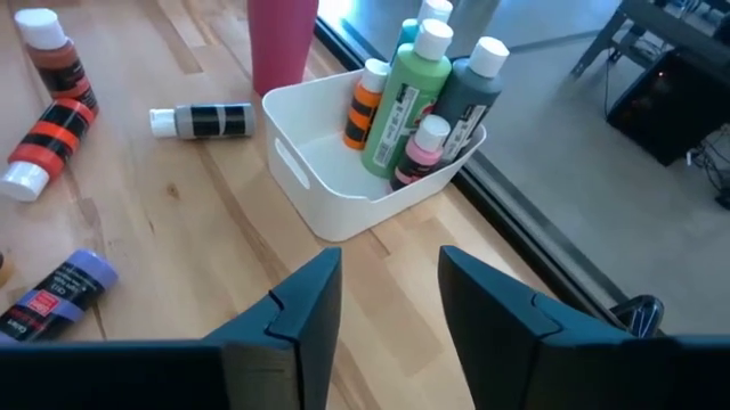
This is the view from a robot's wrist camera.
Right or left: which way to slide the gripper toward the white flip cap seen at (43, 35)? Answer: Left.
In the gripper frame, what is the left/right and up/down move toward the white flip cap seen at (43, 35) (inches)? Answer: Left by 10.7in, up by 3.0in.
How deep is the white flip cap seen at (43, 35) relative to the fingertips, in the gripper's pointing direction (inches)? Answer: About 9.1in.
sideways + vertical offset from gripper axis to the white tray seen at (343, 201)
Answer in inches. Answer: Left by 1.0in, down by 1.8in.
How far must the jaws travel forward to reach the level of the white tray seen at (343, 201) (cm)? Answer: About 17.3cm.
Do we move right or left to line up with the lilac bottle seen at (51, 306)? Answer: Left.
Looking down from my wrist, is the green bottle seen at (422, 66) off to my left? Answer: No.
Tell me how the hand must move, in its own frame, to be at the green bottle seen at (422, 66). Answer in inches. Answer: Right by 1.5in, up by 2.1in, forward by 9.2in.
